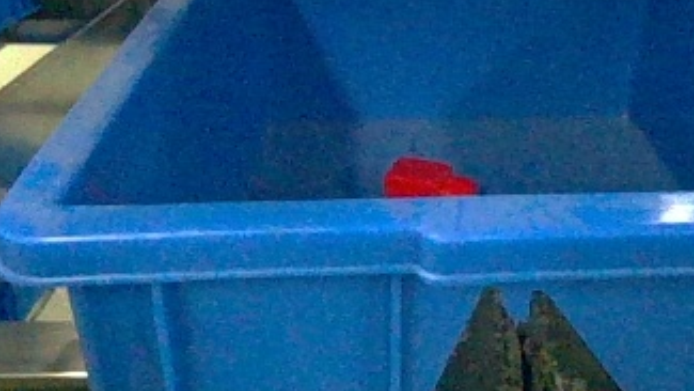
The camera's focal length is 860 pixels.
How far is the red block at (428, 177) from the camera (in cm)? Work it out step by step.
Actual size ≈ 5.4 cm
Endpoints: (385, 177), (466, 177)
Size in the image = 466 - 385 = 81 px
Distance = focal length * actual size / size in the image = 860 * 5.4 / 81 = 57.3 cm
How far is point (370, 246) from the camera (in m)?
0.23
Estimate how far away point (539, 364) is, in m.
0.08
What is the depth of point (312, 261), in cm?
23.0
